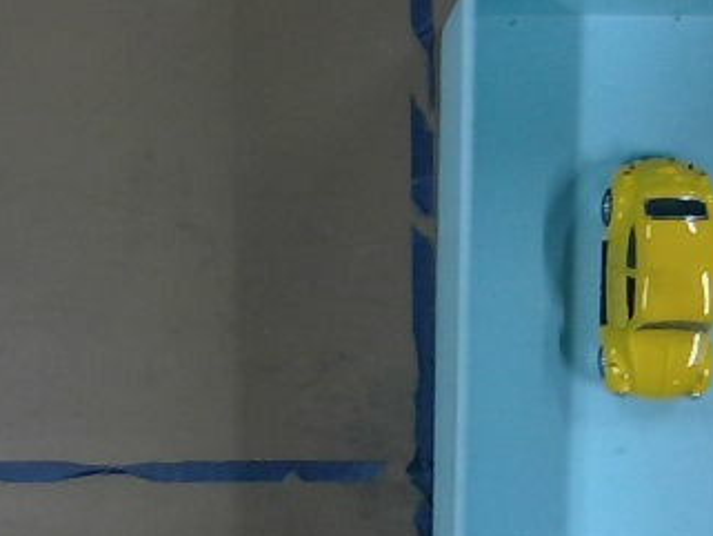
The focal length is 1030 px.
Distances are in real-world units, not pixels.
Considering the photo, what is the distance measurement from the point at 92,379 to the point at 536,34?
0.836ft

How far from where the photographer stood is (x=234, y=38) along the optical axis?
0.452 metres

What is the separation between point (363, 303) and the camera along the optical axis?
1.549 ft

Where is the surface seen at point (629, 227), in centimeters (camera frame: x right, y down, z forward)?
(11.6, -1.7, 44.7)

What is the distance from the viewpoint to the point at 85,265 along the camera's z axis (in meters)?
0.461

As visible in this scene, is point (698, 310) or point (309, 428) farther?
point (309, 428)

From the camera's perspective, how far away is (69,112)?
0.452 metres

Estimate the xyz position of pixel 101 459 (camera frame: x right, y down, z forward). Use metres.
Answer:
(-0.119, 0.089, 0.474)

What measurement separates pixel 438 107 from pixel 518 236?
2.70 inches

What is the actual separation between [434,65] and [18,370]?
0.235m

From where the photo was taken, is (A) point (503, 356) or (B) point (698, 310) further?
(A) point (503, 356)

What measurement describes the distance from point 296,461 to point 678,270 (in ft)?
0.620

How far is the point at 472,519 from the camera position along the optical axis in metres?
0.486

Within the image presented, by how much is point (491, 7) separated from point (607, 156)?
0.086 m

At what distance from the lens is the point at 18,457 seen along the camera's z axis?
18.53 inches

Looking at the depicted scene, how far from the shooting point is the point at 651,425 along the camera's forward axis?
1.597ft

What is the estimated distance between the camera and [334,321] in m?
0.472

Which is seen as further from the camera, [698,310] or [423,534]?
[423,534]

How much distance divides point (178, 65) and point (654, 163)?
0.698ft

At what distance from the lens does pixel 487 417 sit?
0.481 metres

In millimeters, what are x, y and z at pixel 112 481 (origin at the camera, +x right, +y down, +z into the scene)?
(-114, 99, 475)
